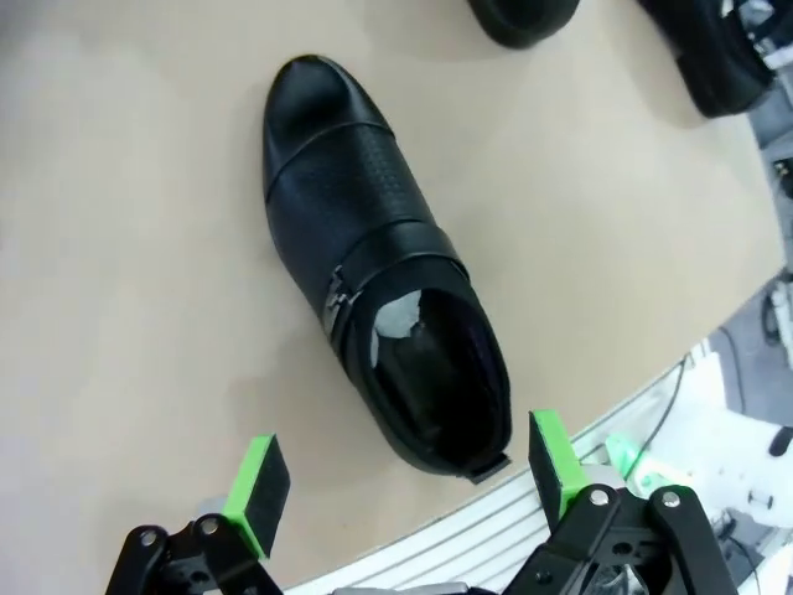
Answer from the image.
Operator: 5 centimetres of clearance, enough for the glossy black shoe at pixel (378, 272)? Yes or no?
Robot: No.
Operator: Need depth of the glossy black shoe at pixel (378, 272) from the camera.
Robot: 21.4 centimetres.
